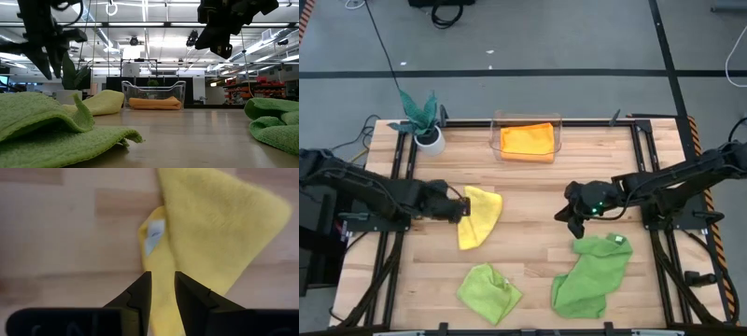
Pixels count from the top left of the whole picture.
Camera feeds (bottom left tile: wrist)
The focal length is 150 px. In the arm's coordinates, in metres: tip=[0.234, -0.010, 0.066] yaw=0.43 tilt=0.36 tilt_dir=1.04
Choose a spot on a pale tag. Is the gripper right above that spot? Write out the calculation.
Pale tag: at (153, 236)
Spot straight below the gripper: (138, 259)
Offset right in the image ≈ 0.016 m
Offset up in the image ≈ 0.029 m
Image right, in the arm's axes = (cos(yaw), sin(yaw)) = (cos(0.43), sin(0.43)) = (0.909, 0.417)
Image up, in the arm's axes = (-sin(yaw), cos(yaw)) = (-0.417, 0.909)
Move = offset right * image right + offset up * image up = 0.016 * (0.909, 0.417) + 0.029 * (-0.417, 0.909) = (0.002, 0.033) m
New position = tip + move = (0.234, -0.010) + (0.002, 0.033) = (0.236, 0.023) m
Distance to move = sqrt(0.002^2 + 0.033^2) = 0.033 m
Lined up (within 0.02 m)? 0.033 >= 0.02, so no
